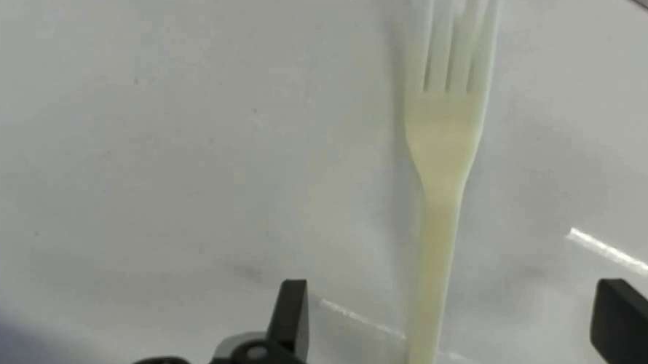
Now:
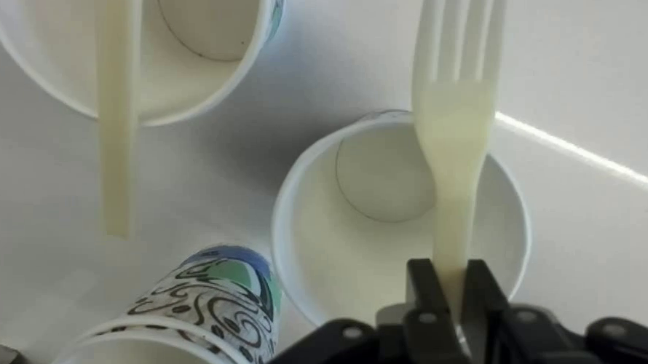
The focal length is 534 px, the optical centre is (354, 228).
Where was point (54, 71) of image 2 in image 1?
out of view
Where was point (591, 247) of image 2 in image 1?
out of view
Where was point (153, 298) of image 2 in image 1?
out of view
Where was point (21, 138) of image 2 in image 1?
out of view
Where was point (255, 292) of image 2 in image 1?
out of view
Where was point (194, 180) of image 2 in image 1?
out of view
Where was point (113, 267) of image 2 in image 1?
out of view
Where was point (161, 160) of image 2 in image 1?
out of view
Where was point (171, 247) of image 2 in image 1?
out of view
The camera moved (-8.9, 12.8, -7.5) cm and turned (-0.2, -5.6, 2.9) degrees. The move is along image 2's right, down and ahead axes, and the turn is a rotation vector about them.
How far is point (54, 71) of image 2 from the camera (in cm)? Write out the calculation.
Same point in image 1: out of view, so can't triangulate
Depth ≈ 16.8 cm
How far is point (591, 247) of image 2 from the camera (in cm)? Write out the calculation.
Same point in image 1: out of view, so can't triangulate
Depth ≈ 29.7 cm
